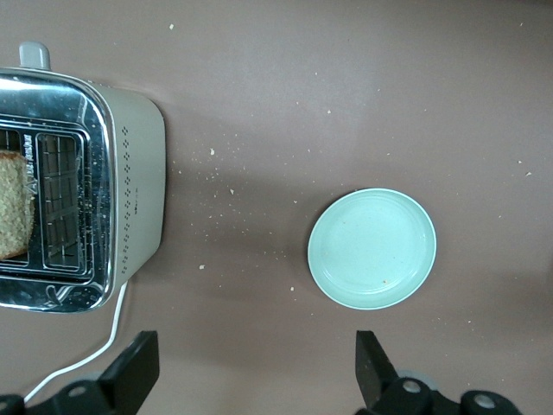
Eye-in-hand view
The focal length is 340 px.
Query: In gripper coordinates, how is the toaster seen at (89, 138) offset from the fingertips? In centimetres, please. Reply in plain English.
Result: Go 16.9 cm to the left, 11.7 cm up and 15.9 cm forward.
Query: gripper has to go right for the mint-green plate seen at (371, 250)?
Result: yes
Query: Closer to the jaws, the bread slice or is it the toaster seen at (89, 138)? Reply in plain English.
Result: I'd say the toaster.
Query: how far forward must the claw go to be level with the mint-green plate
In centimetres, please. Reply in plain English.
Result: Approximately 36.5 cm.
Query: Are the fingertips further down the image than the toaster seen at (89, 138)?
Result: Yes.
